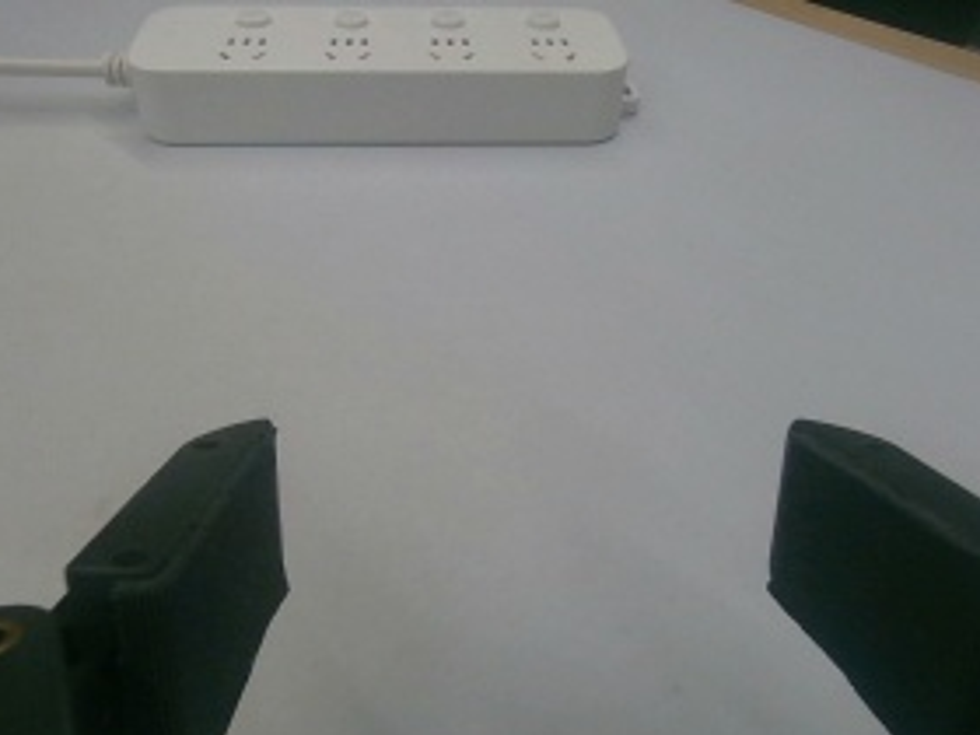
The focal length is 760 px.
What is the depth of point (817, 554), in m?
0.092
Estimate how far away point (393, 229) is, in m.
0.277
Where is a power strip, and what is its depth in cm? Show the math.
Pixel: (246, 75)
Edge pixels: (124, 75), (624, 75)
Apparent size = 624 - 124 = 500 px
True size: about 19.7 cm
Distance from the camera = focal length * true size / apparent size = 760 * 19.7 / 500 = 29.9 cm
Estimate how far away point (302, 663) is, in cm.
16.6
